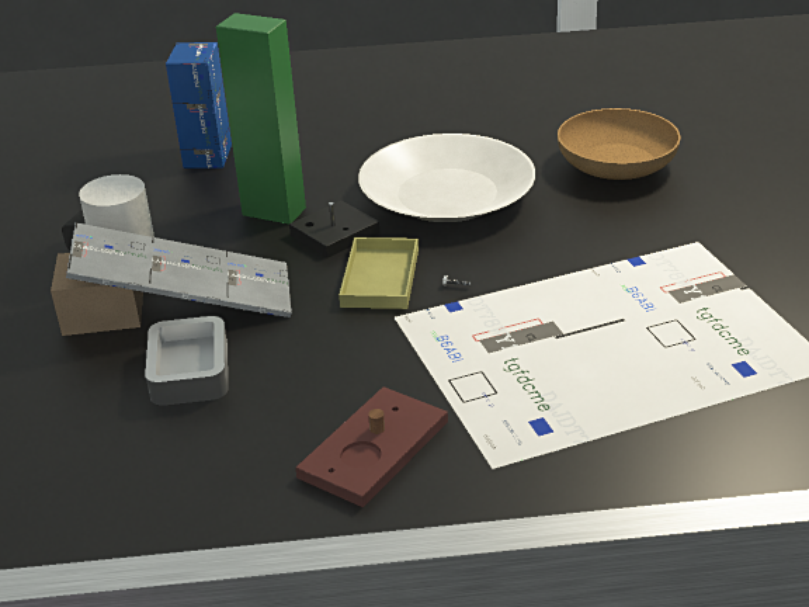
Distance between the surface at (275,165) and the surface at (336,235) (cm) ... 8.8 centimetres
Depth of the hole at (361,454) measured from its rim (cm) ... 0.4 centimetres
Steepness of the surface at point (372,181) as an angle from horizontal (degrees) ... 34°
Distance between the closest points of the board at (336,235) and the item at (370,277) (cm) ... 0.6 centimetres
